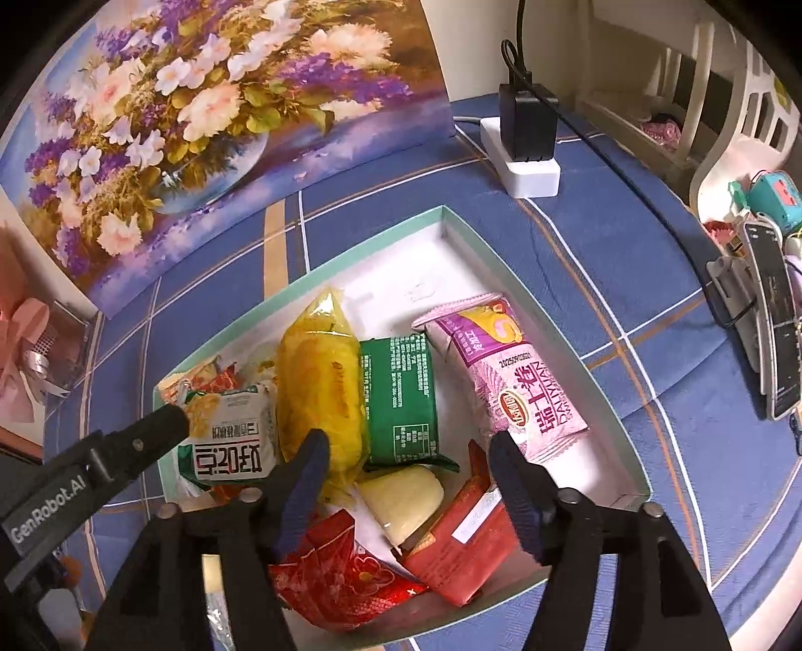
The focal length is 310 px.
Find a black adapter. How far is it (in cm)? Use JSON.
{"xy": [527, 123], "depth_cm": 17.5}
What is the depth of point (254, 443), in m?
0.14
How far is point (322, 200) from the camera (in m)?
0.29
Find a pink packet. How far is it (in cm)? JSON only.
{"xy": [516, 394], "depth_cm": 13.5}
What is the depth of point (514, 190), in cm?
23.0
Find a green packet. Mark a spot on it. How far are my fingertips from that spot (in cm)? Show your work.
Where the fingertips would meet: pixel (408, 437), depth ≈ 12.9 cm
Green packet: pixel (396, 364), depth ≈ 16.7 cm
Forward = object depth - fingertip depth = 16.7 - 12.9 = 3.8 cm
Right of the fingertips ≈ -0.6 cm
Down from the fingertips ≈ -3.0 cm
Straight-line distance = sqrt(forward^2 + right^2 + down^2) = sqrt(3.8^2 + (-0.6)^2 + (-3.0)^2) = 4.9 cm
